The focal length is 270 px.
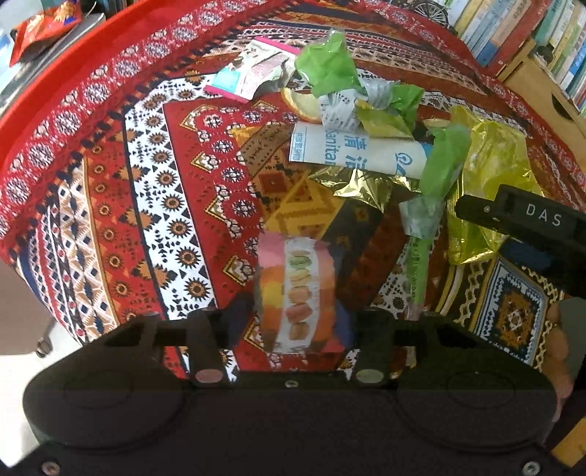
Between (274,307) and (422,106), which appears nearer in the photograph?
(274,307)

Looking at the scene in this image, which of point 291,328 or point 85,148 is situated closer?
point 291,328

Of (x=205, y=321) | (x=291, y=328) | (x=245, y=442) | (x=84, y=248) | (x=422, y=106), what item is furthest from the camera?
(x=422, y=106)

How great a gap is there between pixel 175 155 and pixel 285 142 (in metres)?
0.09

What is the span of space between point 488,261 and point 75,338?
0.36 m

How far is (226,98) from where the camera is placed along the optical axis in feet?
0.71

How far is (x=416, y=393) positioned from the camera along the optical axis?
49 mm

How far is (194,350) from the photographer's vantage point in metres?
0.07

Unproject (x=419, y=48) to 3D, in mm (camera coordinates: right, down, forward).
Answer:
(191, -271, 308)

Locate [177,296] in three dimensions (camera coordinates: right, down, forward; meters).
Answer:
(-0.075, 0.043, 0.165)

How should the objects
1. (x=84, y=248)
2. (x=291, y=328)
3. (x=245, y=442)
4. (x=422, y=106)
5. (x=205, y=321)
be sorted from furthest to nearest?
1. (x=422, y=106)
2. (x=84, y=248)
3. (x=291, y=328)
4. (x=205, y=321)
5. (x=245, y=442)

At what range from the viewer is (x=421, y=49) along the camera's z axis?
308 millimetres

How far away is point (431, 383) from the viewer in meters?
0.05

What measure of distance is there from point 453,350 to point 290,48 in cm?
26.2

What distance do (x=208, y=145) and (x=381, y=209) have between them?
14.0 centimetres

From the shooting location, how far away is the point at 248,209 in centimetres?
19.0

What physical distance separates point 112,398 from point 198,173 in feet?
0.56

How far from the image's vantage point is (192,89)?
8.48 inches

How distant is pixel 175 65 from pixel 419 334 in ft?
0.95

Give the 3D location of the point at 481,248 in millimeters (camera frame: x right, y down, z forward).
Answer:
(150, 14, 178)

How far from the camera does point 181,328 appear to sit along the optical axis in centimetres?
8.6

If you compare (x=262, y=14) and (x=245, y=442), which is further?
(x=262, y=14)

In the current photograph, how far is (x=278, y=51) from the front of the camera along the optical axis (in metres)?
0.22
